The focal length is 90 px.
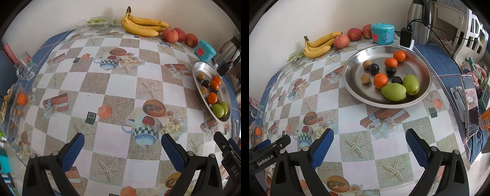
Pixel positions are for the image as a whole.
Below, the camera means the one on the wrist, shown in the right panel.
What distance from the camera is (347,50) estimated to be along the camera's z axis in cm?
33.5

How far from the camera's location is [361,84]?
0.238 metres

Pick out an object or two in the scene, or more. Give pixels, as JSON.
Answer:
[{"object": "plain white wall", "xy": [301, 18]}]

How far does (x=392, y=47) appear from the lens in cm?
26.4

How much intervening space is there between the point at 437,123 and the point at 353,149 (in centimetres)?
19.1

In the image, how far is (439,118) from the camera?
0.168 m

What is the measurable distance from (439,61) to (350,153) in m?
0.418

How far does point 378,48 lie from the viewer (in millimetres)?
271

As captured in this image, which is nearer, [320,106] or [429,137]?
[429,137]

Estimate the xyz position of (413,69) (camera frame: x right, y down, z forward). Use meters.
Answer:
(0.132, -0.101, 0.240)

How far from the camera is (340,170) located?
143 mm

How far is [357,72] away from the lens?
258mm

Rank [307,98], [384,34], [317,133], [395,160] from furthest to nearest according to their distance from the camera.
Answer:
[384,34] > [307,98] > [317,133] > [395,160]

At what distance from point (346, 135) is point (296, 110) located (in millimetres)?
195

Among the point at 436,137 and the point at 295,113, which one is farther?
the point at 295,113

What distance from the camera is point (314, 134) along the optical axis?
0.185 metres

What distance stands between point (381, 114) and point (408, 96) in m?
0.073

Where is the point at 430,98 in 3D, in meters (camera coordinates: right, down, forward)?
(0.152, -0.013, 0.194)
